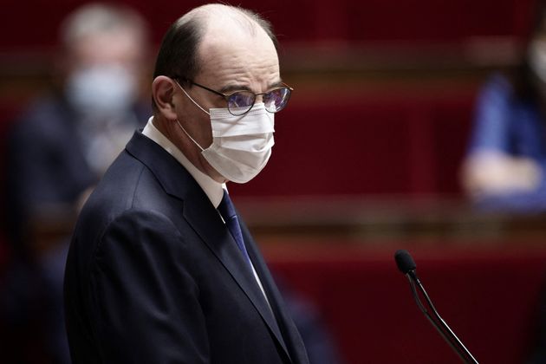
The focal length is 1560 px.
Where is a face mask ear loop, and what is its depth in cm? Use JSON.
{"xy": [191, 98], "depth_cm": 211.3}
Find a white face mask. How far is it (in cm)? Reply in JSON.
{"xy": [238, 141], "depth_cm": 214.9}
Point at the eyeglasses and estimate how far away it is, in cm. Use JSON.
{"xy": [249, 98], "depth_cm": 211.5}
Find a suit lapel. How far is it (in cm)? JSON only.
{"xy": [204, 222], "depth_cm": 208.0}
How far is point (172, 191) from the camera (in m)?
2.074
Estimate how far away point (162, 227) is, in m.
1.993
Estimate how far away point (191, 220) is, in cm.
206.1
